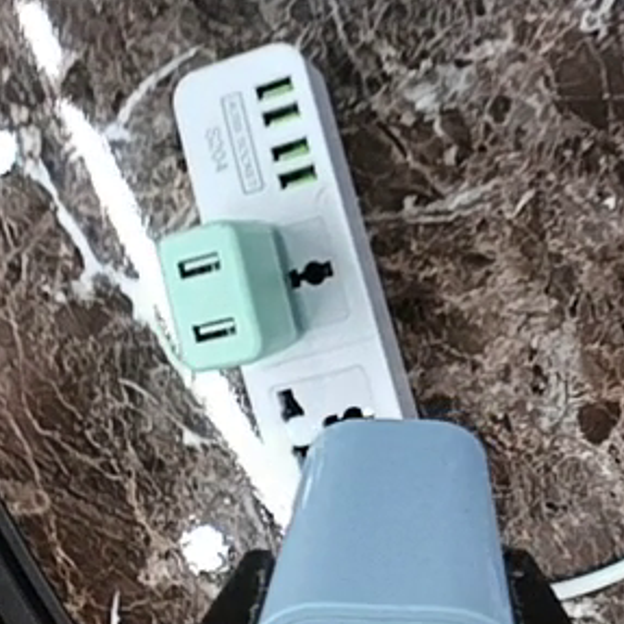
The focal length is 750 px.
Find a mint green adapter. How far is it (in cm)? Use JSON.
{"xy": [231, 290], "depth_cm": 19.7}
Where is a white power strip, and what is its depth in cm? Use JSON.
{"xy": [279, 194], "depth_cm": 24.3}
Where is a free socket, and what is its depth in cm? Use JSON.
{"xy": [325, 401], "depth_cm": 23.8}
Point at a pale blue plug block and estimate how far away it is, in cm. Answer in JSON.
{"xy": [372, 564], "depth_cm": 7.2}
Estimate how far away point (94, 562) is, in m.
0.277
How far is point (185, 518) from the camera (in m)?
0.273
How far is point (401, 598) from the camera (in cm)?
6.6
